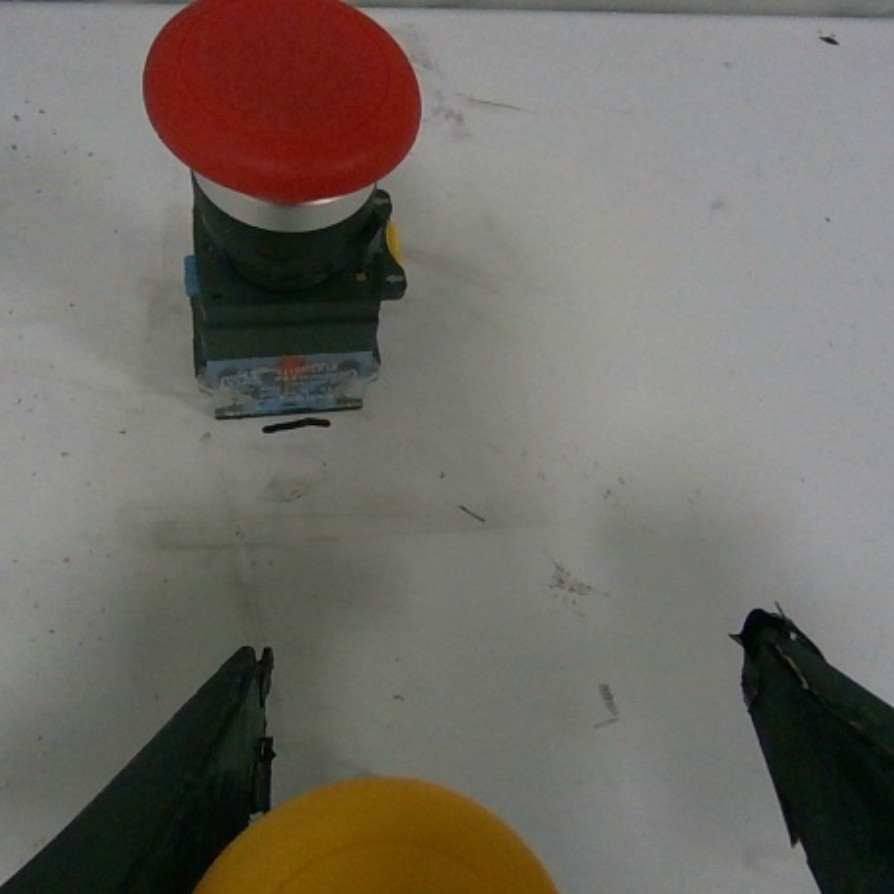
how much further does the gripper need to advance to be level with the red-capped button
Reply in plain English.
4.3 cm from the fingertips.
In this image, how far are the gripper's fingertips from the yellow cap at (x=389, y=857)? Reply in plain English.
The fingertips are 3.6 cm from the yellow cap at (x=389, y=857).
Does the hand's line of travel pass the red-capped button at a distance of 3.9 cm or less?
No
